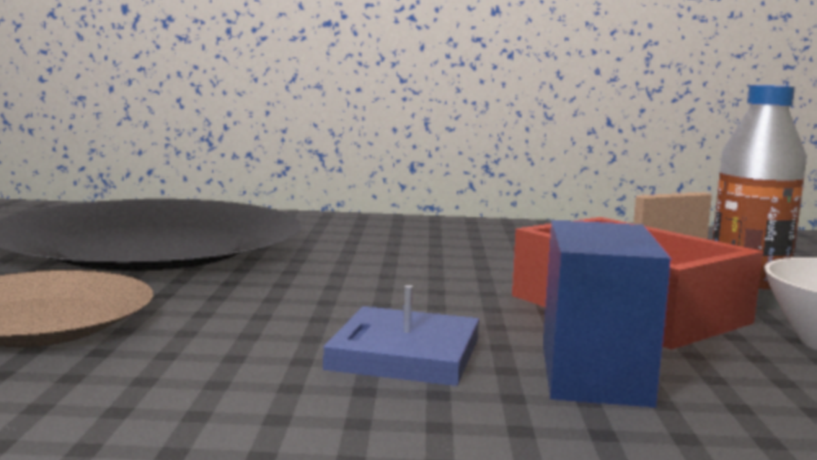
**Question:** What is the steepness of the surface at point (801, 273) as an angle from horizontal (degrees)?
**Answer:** about 65°

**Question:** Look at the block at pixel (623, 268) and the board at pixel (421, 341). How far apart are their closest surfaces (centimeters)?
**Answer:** about 3.9 cm

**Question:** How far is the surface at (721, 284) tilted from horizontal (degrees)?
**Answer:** about 90°

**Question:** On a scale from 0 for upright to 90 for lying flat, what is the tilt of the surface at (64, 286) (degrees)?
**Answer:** about 59°

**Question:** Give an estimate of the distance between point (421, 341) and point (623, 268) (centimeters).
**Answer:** about 11.9 cm

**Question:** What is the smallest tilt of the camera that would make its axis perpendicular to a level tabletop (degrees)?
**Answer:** about 78°

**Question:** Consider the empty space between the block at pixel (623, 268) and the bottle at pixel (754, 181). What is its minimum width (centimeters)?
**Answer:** about 14.2 cm

